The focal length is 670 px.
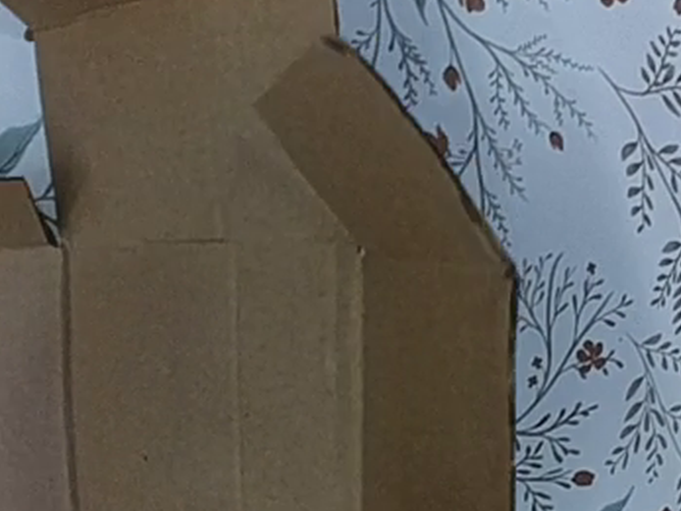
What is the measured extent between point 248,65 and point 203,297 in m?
0.057

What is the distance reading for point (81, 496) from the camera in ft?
0.608

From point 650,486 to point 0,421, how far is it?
24.1 centimetres

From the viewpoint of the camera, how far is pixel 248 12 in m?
0.143

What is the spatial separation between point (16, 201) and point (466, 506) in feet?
0.458

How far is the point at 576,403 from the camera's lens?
0.231 meters

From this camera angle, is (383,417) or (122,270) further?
(122,270)

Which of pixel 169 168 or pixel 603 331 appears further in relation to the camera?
pixel 603 331

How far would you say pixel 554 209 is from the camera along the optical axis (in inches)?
8.94

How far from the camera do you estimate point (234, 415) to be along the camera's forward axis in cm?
16.0

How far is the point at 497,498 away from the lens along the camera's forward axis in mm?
91

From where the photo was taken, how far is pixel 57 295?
0.187 meters

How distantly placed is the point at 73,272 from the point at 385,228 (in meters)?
0.107

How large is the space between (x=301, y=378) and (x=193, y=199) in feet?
0.169

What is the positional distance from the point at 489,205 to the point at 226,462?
0.122 meters

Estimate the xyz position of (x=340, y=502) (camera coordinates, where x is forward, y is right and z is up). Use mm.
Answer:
(141, -1, -54)

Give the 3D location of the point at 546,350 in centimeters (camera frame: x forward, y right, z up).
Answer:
(22.8, 7.3, -3.4)

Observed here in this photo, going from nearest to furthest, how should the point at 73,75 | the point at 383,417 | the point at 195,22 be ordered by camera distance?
1. the point at 383,417
2. the point at 195,22
3. the point at 73,75

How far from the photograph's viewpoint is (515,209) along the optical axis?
0.224 meters

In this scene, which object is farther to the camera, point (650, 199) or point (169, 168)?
point (650, 199)

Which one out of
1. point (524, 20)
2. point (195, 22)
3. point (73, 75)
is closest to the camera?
point (195, 22)

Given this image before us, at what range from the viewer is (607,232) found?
232 millimetres

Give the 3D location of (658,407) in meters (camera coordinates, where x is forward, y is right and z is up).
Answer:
(0.240, 0.126, -0.060)
